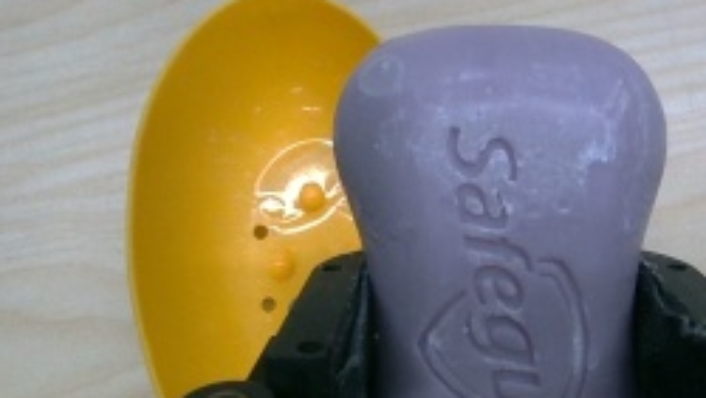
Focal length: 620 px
1. How much farther than pixel x=563, y=108 is the yellow soap dish @ x=232, y=182 from the camera? I need it in millimeters.
106mm.
2. Is the purple soap bar @ x=506, y=283 in excess of 160mm from the lens? True or false?
False.
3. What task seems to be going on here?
The gripper is holding a bar of soap near a dish, either to place it there or having just picked it up.
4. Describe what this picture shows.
A black gripper holds a purple bar of Safeguard soap in front of a glossy yellow-orange dish on a pale wood-grain surface.
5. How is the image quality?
Slightly soft and grainy, with some glare
6. Judge whether pixel x=227, y=359 lies more than 100mm away from the camera. True or false?
True.
